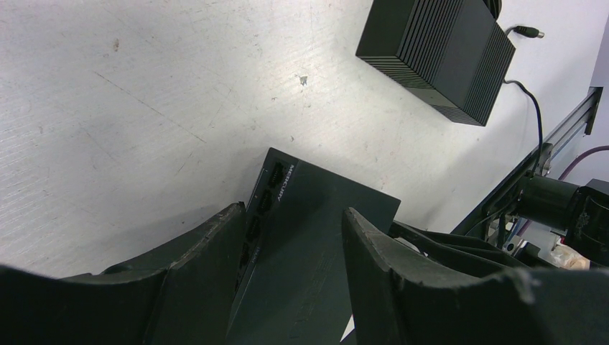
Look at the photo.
Compute the lateral displacement of the black box near [434, 42] from the center of the fingertips.
Right 81 millimeters
how far forward along the tool axis is the black box near [434, 42] relative to the finger tips
Around 93 millimeters
